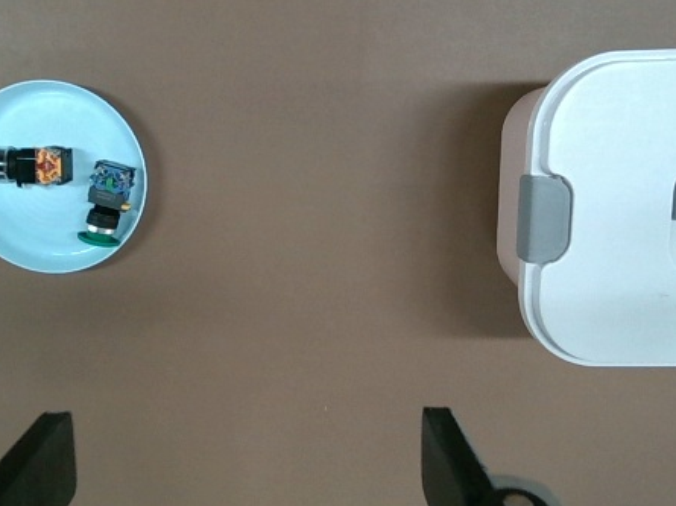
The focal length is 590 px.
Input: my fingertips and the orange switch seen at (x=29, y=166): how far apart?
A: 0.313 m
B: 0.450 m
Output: B
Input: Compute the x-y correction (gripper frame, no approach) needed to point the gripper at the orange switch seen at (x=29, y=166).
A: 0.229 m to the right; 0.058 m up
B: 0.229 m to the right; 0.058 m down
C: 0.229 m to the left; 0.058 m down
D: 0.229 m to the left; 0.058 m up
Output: D
